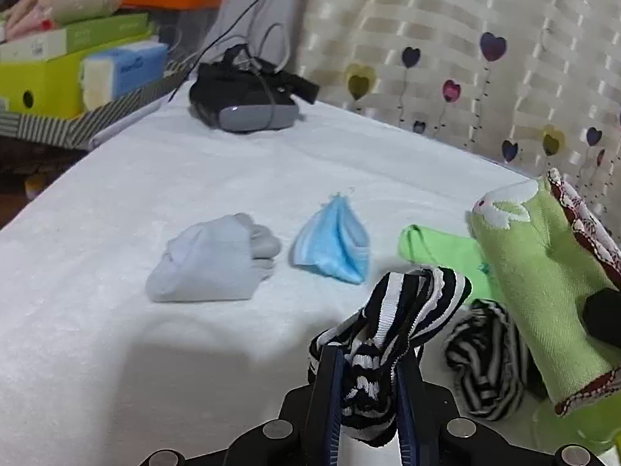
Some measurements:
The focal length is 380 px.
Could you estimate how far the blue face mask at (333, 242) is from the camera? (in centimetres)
27.7 centimetres

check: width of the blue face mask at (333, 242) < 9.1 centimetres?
yes

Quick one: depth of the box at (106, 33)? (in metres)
0.371 metres

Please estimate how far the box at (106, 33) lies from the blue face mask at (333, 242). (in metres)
0.476 metres

